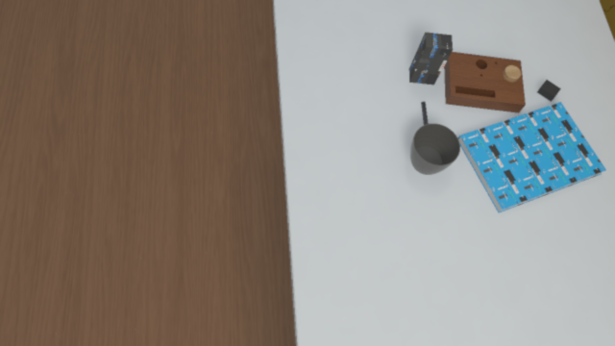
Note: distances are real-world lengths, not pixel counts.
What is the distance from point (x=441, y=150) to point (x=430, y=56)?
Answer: about 180 millimeters
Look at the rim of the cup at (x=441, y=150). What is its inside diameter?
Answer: about 85 millimeters
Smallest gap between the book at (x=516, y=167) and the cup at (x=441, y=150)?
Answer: about 43 millimeters
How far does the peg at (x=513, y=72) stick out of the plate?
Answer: about 12 millimeters
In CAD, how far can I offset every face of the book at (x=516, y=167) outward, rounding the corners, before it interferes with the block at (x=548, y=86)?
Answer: about 13 millimeters
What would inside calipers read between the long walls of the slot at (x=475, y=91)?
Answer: about 17 millimeters
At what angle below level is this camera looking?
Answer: about 64°
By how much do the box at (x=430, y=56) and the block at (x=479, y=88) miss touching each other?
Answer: about 22 millimeters
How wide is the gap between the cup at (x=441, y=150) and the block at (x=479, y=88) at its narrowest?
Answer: about 100 millimeters
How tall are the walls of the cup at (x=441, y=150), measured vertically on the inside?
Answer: about 64 millimeters
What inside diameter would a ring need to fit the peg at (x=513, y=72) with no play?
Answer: about 32 millimeters
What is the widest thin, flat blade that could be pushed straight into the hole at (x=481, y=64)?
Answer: about 24 millimeters
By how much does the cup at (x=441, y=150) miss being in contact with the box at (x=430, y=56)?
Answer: about 134 millimeters
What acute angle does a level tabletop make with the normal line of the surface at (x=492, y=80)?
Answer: about 90°
